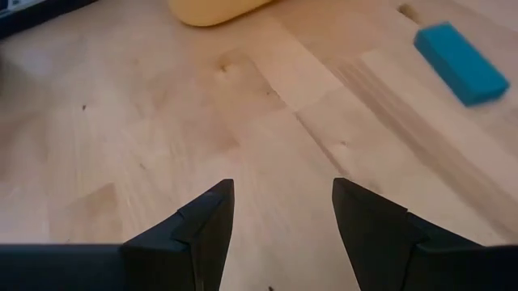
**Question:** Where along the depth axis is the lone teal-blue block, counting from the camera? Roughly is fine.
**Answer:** 0.18m

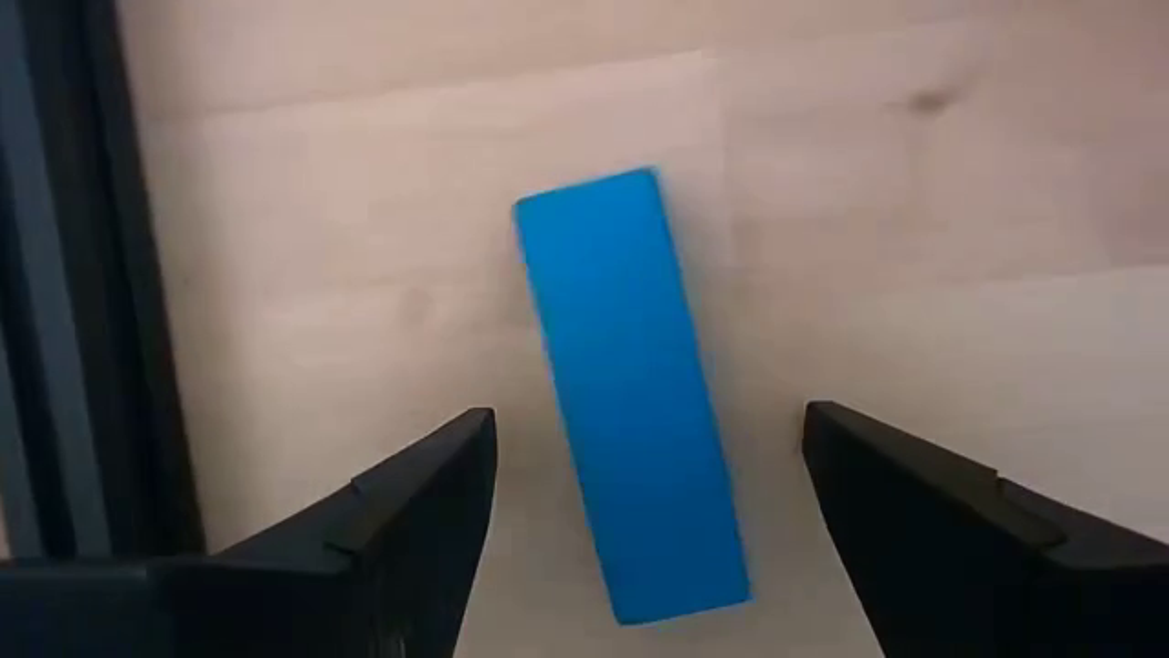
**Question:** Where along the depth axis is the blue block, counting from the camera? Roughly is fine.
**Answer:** 0.10m

